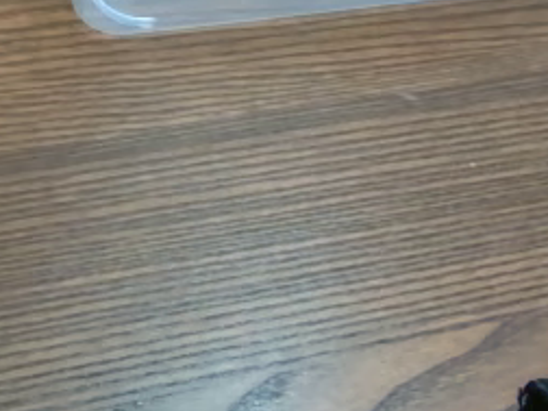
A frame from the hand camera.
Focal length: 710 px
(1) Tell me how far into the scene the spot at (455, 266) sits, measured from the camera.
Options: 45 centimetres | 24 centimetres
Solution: 24 centimetres
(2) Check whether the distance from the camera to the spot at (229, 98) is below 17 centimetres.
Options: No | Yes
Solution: No
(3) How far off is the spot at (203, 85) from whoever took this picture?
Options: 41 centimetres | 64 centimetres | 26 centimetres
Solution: 26 centimetres
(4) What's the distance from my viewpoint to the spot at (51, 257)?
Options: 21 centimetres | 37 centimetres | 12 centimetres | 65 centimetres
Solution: 21 centimetres
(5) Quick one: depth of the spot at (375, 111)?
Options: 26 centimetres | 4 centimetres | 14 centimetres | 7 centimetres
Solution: 26 centimetres
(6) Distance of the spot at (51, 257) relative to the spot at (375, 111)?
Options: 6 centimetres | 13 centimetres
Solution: 13 centimetres
